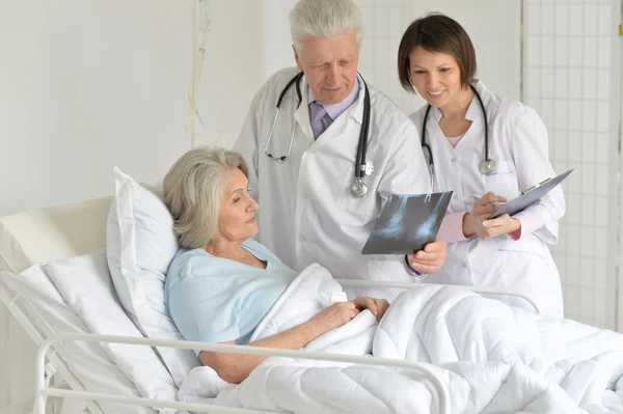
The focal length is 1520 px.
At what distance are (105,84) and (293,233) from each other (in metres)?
1.10

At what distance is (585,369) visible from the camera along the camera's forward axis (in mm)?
3611

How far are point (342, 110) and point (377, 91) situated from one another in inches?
7.0

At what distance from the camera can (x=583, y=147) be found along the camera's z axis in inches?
294

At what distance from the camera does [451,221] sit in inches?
199

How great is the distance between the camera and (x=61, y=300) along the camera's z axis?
13.1ft

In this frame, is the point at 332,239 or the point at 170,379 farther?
the point at 332,239

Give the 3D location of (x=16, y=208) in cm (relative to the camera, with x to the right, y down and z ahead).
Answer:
(-97, 0, 498)

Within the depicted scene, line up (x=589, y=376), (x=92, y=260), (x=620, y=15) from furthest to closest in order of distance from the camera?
(x=620, y=15) → (x=92, y=260) → (x=589, y=376)

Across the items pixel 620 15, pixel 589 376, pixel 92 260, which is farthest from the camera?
pixel 620 15

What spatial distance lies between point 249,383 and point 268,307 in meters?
0.76

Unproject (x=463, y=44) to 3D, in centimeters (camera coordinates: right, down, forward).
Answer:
(49, -53, 494)

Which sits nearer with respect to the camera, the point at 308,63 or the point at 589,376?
the point at 589,376

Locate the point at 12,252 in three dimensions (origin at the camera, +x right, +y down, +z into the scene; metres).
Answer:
(-0.79, 0.12, 4.03)

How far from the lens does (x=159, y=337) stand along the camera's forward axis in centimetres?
406

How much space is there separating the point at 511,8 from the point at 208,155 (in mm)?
3264

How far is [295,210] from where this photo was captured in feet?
16.4

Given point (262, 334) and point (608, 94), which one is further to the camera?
point (608, 94)

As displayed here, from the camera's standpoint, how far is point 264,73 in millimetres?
8161

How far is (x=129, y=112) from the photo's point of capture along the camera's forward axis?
6.03 m

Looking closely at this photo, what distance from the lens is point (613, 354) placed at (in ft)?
12.6

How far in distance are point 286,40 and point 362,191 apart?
3.62 meters

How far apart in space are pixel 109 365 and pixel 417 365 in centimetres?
107
